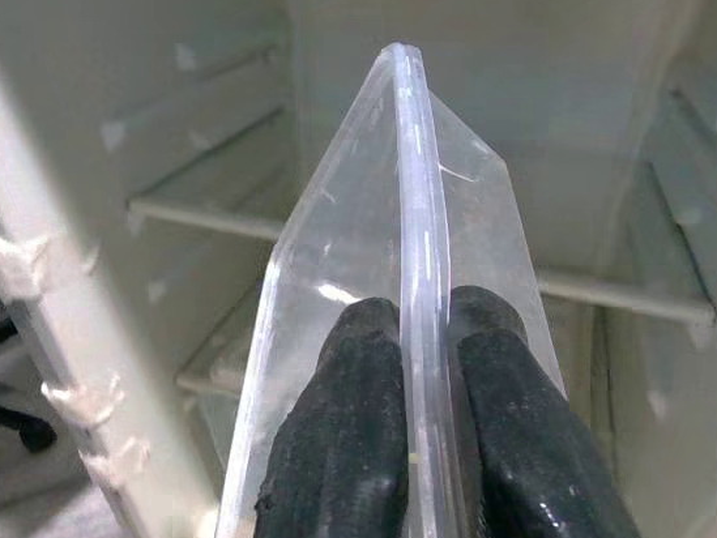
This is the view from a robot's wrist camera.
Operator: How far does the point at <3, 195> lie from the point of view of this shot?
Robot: 283 millimeters.
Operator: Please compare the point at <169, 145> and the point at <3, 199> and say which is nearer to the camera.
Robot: The point at <3, 199>.
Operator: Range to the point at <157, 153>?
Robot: 376 millimeters.
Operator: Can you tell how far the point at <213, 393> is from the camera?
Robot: 458 millimeters.
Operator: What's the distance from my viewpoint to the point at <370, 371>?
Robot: 67 millimeters.
